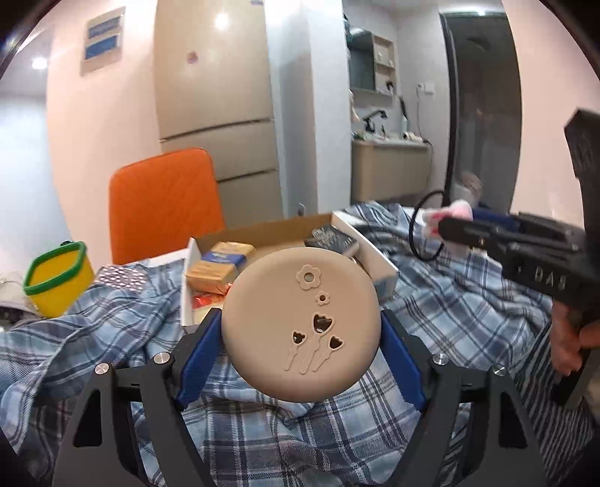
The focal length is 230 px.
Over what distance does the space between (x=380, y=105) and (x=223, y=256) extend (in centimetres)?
202.3

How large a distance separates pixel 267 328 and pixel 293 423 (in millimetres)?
110

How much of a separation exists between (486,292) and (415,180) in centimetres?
163.8

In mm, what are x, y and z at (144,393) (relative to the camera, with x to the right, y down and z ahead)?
(-51, 48, 53)

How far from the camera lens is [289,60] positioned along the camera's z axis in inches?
41.83

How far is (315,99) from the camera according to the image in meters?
1.020

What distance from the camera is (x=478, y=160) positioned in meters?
1.707

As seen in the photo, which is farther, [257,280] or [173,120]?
[173,120]

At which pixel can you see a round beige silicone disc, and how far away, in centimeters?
(300, 322), 10.3 centimeters

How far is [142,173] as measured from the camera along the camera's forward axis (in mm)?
498

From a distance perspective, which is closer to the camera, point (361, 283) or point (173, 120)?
point (361, 283)

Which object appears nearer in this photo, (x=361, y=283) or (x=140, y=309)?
(x=361, y=283)

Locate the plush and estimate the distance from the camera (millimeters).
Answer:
[456,212], 146 millimeters

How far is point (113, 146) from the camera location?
96.4 cm

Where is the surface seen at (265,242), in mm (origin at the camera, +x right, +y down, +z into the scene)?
(-54, -12, 373)

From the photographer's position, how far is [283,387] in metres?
0.087

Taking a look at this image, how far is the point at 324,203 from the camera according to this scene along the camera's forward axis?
53.03 inches

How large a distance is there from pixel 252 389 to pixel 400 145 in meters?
1.641

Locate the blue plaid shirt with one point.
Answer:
(431, 318)

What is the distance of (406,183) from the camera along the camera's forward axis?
1.568 metres
